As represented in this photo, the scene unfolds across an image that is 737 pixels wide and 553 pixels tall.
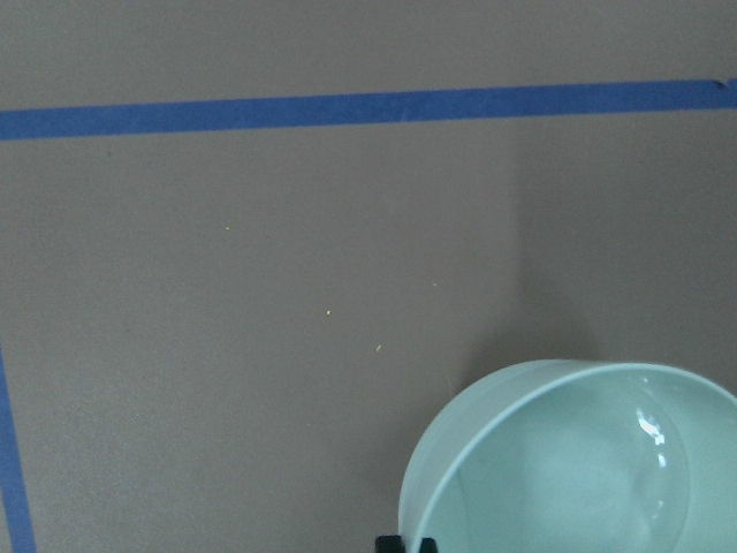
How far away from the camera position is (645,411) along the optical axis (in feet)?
0.631

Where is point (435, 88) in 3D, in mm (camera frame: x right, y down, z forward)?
(23, -66, 185)

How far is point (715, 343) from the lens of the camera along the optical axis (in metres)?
0.202

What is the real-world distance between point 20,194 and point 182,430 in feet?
0.349

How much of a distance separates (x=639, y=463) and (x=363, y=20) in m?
0.185

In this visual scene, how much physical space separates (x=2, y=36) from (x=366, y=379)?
0.582 ft

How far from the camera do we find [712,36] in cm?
18.2

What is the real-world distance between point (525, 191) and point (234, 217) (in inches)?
4.15

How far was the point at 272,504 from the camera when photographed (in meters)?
0.215

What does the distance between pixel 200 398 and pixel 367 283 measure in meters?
0.079

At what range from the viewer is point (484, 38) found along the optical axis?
0.597 ft

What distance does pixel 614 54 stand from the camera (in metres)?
0.183

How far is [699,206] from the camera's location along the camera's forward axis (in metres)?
0.193

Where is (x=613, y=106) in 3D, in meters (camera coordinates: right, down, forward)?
(0.085, -0.060, 0.186)

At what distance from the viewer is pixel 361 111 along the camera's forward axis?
18.7 centimetres

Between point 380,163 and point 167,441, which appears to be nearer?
point 380,163

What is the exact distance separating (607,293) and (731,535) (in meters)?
0.089

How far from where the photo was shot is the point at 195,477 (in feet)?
0.701

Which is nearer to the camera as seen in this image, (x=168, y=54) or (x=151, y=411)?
(x=168, y=54)

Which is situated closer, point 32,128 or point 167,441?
point 32,128

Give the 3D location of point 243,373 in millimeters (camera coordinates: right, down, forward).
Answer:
(-48, 37, 205)
